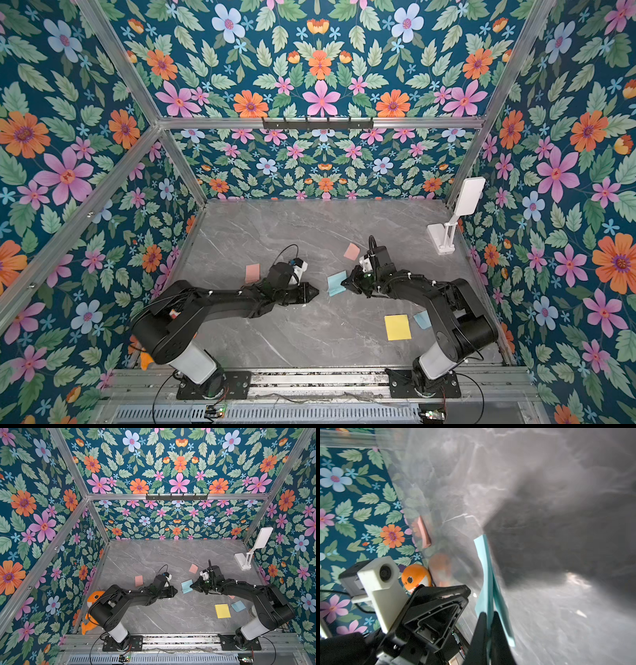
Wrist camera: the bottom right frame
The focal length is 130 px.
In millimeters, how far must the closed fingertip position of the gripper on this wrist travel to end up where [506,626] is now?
18

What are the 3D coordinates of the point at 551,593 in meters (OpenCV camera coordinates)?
(0.059, 0.035, 0.105)

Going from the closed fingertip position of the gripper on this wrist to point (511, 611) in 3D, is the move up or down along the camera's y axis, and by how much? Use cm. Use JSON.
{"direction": "down", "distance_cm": 2.5}

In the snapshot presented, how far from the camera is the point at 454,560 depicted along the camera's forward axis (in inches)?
10.50

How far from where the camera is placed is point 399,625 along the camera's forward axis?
6.65 inches

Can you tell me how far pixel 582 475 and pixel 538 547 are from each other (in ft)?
0.165

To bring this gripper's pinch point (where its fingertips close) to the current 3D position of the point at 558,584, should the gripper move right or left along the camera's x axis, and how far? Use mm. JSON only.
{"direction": "right", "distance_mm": 55}

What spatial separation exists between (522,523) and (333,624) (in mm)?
771

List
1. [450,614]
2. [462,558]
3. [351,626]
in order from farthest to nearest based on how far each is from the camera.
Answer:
[351,626] → [462,558] → [450,614]

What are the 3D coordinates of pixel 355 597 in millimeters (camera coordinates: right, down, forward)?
(-147, 57, 168)

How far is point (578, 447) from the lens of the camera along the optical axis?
6.3cm

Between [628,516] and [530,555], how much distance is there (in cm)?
6.1

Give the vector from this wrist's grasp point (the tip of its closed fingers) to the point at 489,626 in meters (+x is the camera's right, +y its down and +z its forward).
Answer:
(0.001, -0.004, -0.015)

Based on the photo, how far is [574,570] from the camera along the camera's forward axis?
0.084 metres

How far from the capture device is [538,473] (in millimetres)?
82

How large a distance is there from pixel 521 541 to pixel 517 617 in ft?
0.304

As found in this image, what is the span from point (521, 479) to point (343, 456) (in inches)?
30.82

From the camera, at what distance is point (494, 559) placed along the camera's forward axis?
15.4 centimetres

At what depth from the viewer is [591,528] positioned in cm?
6.9

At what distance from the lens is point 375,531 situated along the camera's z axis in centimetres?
61.2

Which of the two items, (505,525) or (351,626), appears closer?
(505,525)

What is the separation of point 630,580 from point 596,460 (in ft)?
0.190

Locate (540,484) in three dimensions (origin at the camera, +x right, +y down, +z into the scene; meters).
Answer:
(0.041, -0.038, 0.084)

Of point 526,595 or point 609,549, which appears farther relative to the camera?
point 526,595

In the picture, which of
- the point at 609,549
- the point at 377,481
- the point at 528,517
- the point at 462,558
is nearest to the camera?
the point at 609,549

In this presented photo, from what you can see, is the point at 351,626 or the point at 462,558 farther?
the point at 351,626

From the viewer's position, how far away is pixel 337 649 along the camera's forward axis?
0.182 metres
